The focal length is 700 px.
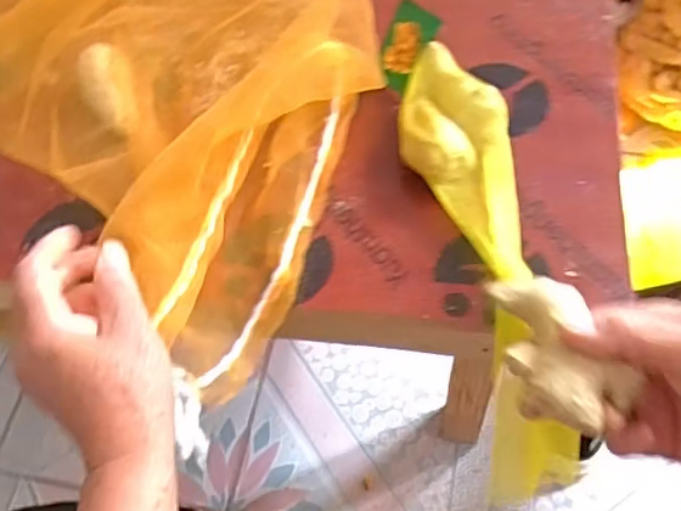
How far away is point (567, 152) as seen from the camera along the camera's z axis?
0.473 metres

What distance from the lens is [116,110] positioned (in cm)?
49.7

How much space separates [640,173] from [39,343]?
917 mm

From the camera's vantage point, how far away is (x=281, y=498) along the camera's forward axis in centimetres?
83.6

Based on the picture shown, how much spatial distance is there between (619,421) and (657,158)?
85.6cm

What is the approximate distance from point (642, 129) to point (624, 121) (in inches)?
1.50

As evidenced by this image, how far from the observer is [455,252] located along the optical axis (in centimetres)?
43.7

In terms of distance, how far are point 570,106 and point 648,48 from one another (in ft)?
2.036

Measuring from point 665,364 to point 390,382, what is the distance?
63.3 centimetres

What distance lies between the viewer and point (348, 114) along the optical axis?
48.4cm

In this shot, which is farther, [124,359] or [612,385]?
[124,359]

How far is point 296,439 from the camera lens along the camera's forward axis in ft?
2.851

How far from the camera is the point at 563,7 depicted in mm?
548

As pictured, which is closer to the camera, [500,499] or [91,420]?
[91,420]

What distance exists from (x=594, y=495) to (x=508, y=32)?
0.555 m

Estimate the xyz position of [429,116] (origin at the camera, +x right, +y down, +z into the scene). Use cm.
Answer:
(5.9, -9.2, 46.0)

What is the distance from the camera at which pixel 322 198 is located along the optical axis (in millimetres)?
466

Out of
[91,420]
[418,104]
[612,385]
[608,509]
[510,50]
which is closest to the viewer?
[612,385]

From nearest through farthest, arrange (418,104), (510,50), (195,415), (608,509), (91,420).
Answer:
1. (91,420)
2. (195,415)
3. (418,104)
4. (510,50)
5. (608,509)

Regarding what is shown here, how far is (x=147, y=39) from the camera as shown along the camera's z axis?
1.821 ft

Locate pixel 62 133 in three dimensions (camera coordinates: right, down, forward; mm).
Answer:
(-188, -83, 477)

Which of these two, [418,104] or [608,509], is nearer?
[418,104]

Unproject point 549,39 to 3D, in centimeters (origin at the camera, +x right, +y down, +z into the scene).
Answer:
(16.0, -16.6, 53.3)
